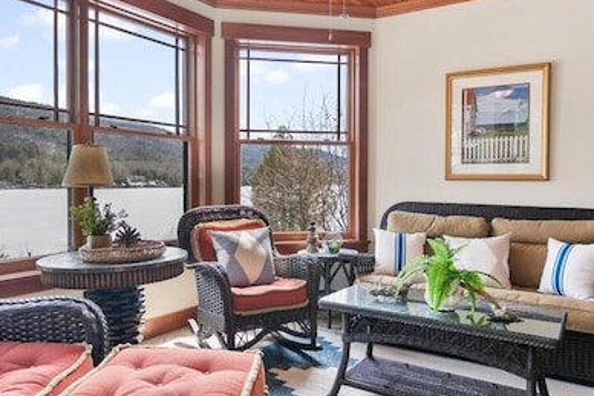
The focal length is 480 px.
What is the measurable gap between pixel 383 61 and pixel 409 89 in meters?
0.37

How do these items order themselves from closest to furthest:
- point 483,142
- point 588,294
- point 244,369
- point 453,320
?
point 244,369, point 453,320, point 588,294, point 483,142

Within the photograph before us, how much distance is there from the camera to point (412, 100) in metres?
4.41

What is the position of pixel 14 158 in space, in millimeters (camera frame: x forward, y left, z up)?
(2967, 1759, 248)

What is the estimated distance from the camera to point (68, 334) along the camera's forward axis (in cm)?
194

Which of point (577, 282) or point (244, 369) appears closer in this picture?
point (244, 369)

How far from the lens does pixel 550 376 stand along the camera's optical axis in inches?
116

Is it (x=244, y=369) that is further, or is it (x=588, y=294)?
(x=588, y=294)

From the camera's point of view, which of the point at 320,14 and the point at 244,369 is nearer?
the point at 244,369

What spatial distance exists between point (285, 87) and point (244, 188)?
1.02 metres

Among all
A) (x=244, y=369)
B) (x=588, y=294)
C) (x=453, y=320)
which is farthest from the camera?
(x=588, y=294)

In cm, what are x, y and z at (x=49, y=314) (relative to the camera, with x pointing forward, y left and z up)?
(194, 101, -47)

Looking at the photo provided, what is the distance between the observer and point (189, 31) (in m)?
4.08

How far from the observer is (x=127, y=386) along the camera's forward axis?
1.58m

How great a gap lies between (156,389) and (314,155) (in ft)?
10.6

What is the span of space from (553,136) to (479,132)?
55 cm

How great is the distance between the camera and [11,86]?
2951 mm

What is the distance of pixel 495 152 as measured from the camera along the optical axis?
158 inches

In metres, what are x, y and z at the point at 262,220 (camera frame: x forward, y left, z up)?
(3.86, 0.28, -0.18)

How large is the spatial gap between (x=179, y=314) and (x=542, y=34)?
3657 mm

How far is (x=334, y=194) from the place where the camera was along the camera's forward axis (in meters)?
4.61

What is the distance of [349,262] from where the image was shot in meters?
3.88

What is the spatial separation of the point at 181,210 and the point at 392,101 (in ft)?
7.11
